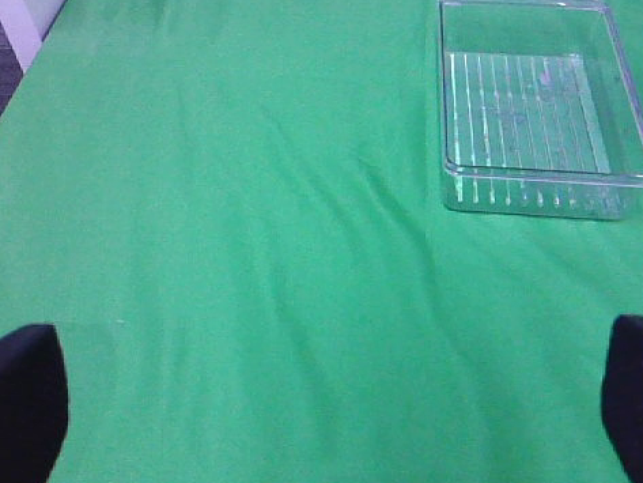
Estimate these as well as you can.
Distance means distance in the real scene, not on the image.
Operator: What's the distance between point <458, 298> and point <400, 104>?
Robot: Close to 17.8 centimetres.
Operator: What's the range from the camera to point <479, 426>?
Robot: Depth: 37.1 centimetres.
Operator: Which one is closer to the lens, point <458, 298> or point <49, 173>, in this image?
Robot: Closer: point <458, 298>
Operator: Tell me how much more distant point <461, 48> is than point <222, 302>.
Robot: Roughly 14.0 centimetres.
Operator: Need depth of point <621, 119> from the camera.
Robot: I'd estimate 46.8 centimetres.
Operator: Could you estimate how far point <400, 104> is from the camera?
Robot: Its depth is about 51.9 centimetres.
